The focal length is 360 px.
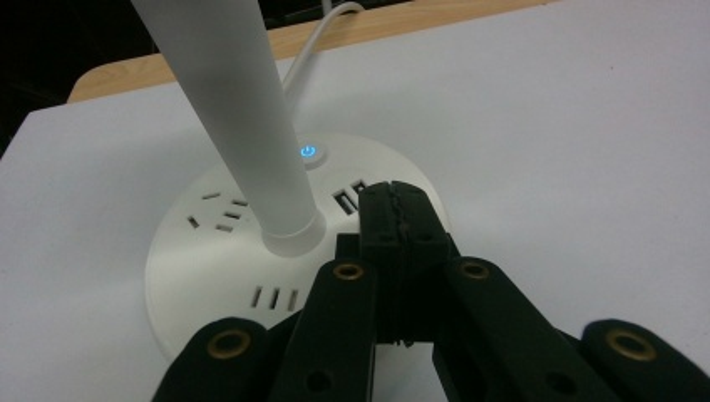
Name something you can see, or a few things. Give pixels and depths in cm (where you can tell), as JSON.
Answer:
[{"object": "small power button", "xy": [308, 153]}, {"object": "pole", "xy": [241, 108], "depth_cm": 8.7}]

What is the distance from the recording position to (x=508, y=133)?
20.3 cm

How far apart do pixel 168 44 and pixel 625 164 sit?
0.20 metres

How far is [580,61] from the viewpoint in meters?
0.24

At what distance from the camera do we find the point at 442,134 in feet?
0.68

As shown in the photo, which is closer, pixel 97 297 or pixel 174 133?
pixel 97 297

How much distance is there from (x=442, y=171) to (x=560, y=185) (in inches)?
2.22

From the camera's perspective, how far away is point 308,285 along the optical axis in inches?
4.88

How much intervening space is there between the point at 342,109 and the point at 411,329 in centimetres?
17.3

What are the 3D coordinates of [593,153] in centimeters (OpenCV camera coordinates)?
(12.4, -2.5, 18.7)

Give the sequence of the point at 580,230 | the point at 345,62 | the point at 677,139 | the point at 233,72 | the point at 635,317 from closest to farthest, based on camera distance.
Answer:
the point at 233,72 → the point at 635,317 → the point at 580,230 → the point at 677,139 → the point at 345,62

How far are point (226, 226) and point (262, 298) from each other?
0.04 metres

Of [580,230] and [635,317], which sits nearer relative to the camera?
[635,317]

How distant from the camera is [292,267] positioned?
12.9 cm

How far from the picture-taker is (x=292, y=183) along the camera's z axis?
0.11 metres

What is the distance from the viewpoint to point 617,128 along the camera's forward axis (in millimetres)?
196

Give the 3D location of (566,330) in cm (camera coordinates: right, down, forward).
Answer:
(7.9, 4.8, 13.4)

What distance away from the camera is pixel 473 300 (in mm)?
65
